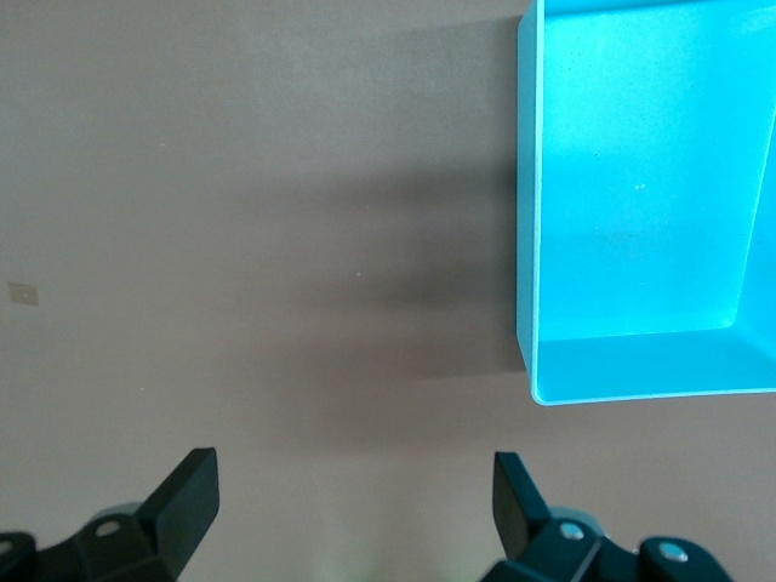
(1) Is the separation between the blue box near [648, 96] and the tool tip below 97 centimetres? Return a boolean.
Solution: true
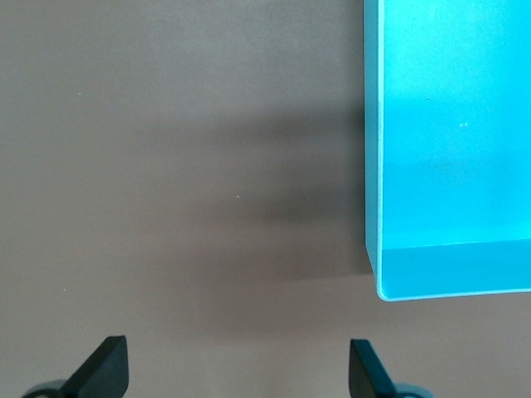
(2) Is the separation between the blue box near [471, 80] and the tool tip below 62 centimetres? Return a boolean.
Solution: true
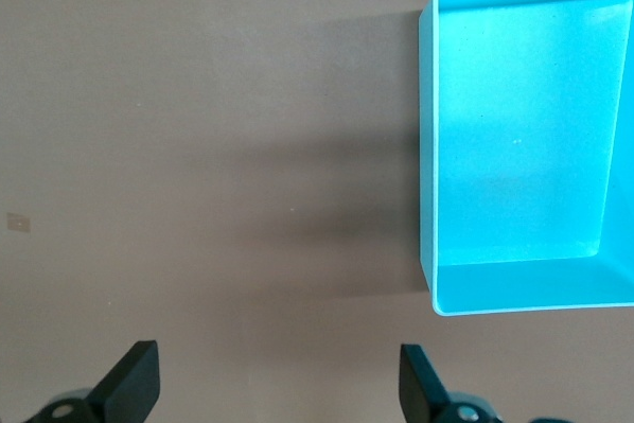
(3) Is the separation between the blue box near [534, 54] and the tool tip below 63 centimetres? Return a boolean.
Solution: true
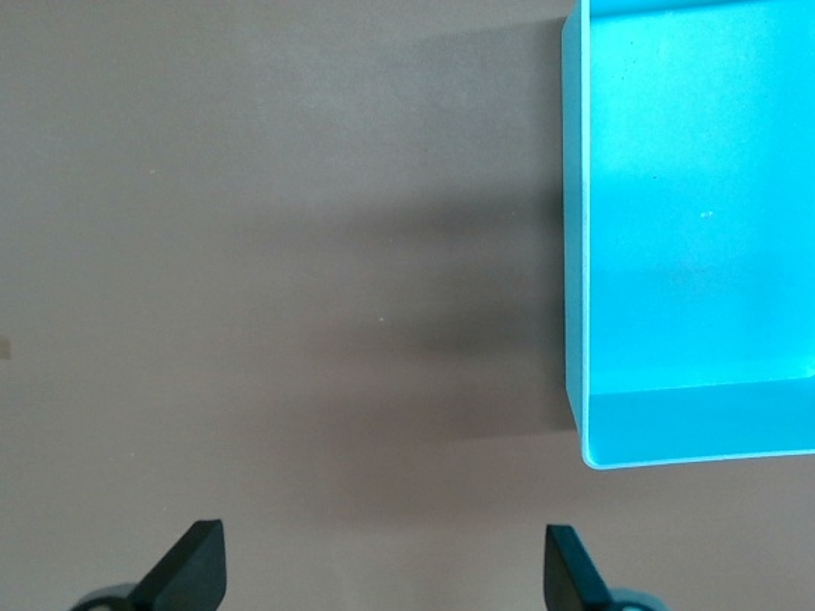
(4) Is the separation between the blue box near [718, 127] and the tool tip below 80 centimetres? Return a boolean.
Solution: true
